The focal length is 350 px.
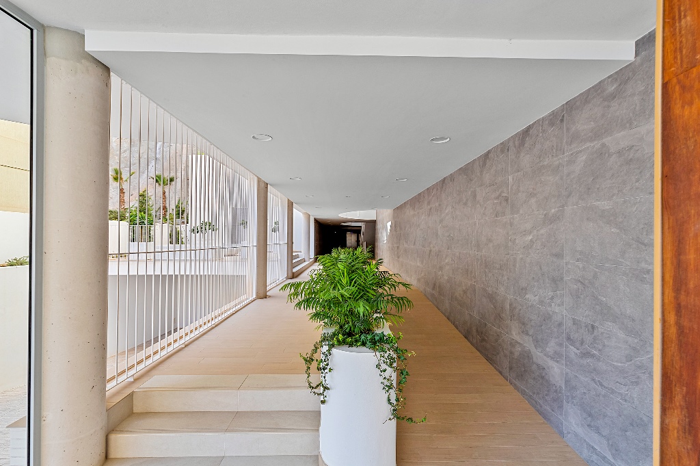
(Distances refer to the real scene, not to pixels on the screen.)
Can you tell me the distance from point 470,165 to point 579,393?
3099 mm

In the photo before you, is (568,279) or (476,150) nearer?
(568,279)

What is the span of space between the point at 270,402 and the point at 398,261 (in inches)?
363

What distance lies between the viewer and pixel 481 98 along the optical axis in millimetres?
2645

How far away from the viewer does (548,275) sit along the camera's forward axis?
2.88 m

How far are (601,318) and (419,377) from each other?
1.93 meters

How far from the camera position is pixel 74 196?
213cm

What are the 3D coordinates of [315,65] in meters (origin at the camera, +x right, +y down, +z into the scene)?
(-0.21, -1.03, 2.17)

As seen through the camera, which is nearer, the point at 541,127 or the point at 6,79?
the point at 6,79

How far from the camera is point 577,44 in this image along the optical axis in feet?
6.76

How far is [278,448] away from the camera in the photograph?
259 centimetres

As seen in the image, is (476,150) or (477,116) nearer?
(477,116)

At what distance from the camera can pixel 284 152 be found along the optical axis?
4285 mm

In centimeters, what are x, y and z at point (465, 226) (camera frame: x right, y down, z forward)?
(164, -10, 504)

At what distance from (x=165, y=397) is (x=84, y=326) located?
3.44ft

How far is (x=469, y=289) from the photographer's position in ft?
15.8

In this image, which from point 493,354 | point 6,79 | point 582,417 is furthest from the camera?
point 493,354

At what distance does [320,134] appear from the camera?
3561 mm

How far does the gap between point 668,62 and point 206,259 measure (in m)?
5.03

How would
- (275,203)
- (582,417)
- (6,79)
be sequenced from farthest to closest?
(275,203) > (582,417) > (6,79)

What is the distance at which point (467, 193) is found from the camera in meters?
4.93

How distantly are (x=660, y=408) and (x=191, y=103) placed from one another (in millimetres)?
3175

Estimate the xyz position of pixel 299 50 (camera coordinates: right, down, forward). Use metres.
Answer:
(-0.29, -1.04, 2.04)
